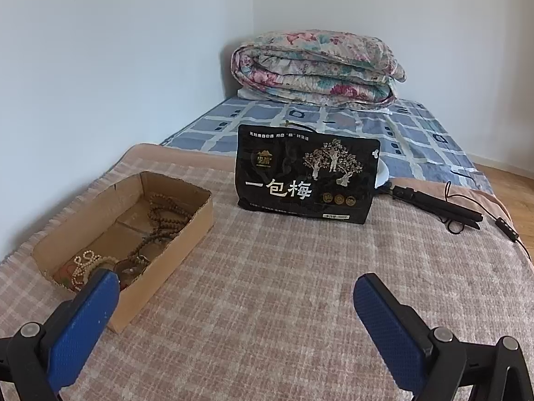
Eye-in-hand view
The black snack pouch seen at (307, 175) has a width of 15 cm.
The z-distance from the camera to the black snack pouch seen at (307, 175) is 45 cm.
A straight line from the checked blanket seen at (277, 329) to the black snack pouch seen at (307, 175) would be 25 cm long.
